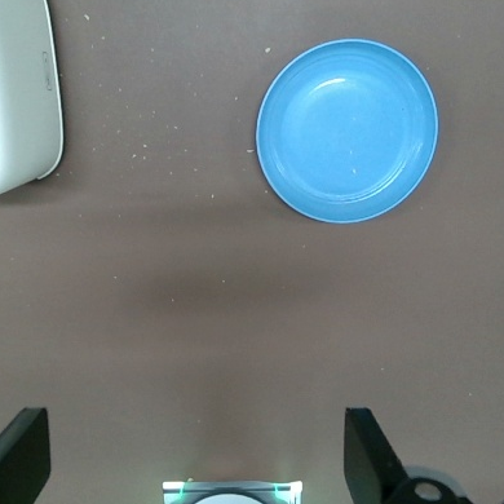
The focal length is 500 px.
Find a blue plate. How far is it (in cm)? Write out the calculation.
Position in the image: (348, 120)
Edges: (281, 197), (413, 64)
Apparent size = √((413 - 281)² + (197 - 64)²) = 187 px
Actual size ≈ 19.8 cm
Distance = focal length · actual size / apparent size = 500 · 19.8 / 187 = 52.9 cm
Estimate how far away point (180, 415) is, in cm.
67.1
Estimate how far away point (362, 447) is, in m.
0.127
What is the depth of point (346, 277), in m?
0.616
